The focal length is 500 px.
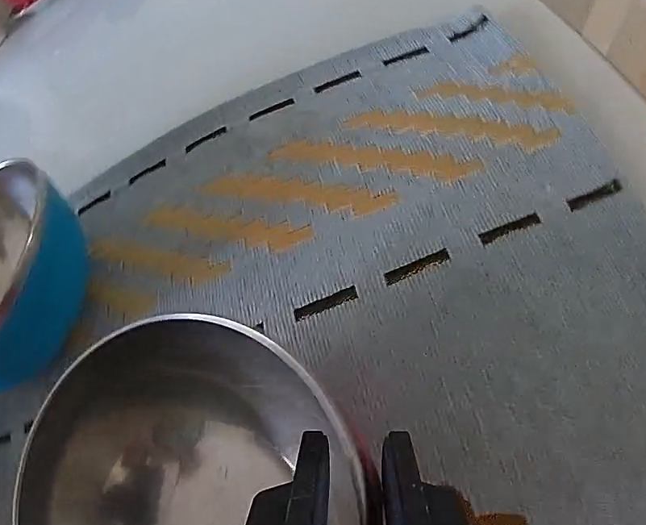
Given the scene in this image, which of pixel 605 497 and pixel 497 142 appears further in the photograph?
pixel 497 142

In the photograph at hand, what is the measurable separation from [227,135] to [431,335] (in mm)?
165

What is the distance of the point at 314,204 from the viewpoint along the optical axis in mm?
227

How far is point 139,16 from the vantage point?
41.5 centimetres

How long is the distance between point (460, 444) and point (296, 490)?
0.284 feet

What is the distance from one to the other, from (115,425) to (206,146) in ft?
0.553

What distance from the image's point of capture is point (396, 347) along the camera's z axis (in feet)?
0.597

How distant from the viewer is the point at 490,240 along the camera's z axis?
0.626 feet

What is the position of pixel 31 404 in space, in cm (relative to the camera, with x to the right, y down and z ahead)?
(-15.9, 7.1, 22.8)

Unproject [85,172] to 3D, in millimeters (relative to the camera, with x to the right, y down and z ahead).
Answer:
(-159, -64, 307)

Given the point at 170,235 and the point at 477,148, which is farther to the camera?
the point at 170,235

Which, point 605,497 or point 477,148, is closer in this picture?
point 605,497

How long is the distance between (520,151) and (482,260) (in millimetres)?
59

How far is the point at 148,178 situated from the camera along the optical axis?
0.911 ft

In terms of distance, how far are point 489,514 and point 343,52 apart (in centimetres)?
25.3

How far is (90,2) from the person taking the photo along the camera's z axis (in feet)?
1.660

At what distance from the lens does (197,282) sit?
22.7 cm

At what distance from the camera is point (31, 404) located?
0.228 meters

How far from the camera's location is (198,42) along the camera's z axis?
1.123ft

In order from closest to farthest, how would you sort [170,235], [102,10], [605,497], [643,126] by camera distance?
[605,497] → [643,126] → [170,235] → [102,10]

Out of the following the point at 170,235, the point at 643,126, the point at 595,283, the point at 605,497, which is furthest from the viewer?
the point at 170,235

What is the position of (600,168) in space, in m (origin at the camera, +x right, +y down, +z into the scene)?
(0.119, -0.044, 0.190)

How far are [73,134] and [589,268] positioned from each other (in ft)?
1.159
